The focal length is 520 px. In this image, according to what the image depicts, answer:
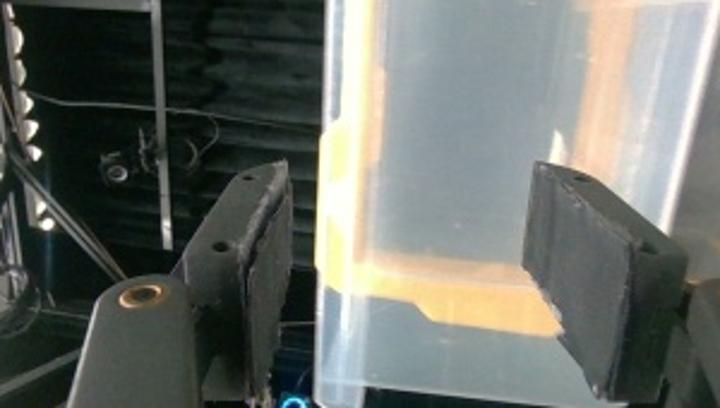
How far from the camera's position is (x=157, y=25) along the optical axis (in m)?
2.009

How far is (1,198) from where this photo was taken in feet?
4.382

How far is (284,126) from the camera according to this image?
2.091m

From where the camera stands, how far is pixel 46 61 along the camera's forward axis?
2154 millimetres

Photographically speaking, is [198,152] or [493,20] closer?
[493,20]

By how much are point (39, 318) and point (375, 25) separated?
1543 mm

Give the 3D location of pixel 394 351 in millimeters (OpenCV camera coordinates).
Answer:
(15, 64, 231)

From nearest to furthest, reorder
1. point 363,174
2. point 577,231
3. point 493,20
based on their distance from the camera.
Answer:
point 577,231 < point 493,20 < point 363,174

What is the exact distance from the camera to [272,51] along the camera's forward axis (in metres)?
2.017

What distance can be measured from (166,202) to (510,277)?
217.1 centimetres

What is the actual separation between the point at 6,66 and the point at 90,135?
3.140 ft

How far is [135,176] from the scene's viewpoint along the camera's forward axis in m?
2.190

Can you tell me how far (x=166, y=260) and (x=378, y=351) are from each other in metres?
1.404

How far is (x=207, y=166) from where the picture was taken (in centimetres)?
217.9

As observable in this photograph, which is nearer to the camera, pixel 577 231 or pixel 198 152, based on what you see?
pixel 577 231

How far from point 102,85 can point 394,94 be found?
89.07 inches

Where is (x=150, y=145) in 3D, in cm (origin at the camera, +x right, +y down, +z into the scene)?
(-86.7, -24.4, 214.6)

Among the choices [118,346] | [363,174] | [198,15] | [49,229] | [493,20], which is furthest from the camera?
[198,15]

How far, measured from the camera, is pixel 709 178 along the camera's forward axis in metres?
0.200

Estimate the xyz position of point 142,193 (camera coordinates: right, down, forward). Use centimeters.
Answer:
(-92.2, -4.7, 221.9)

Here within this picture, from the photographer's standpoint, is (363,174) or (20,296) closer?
(363,174)

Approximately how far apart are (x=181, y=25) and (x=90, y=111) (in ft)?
1.806

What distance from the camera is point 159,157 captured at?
2145 mm
